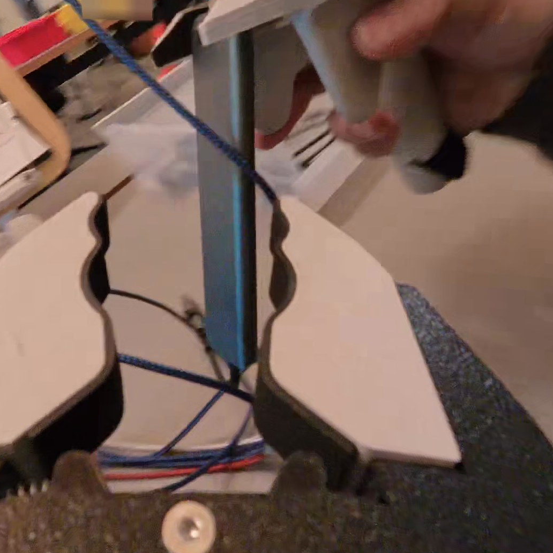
Q: How much distance separates the camera from pixel [279, 363]? [centimetres] No need to be exact.
A: 8 centimeters
Q: What is the depth value of pixel [500, 171]? [centimetres] No need to be exact.
A: 38 centimeters
Q: Which lies at a shorter distance from the camera: pixel [267, 161] or pixel [87, 321]?
A: pixel [87, 321]
Q: please estimate depth for pixel [194, 237]
[centimetres] No need to be exact.
A: 43 centimeters
Q: Depth estimate for pixel [375, 336], please. [centimetres] No need to be exact.
A: 8 centimeters
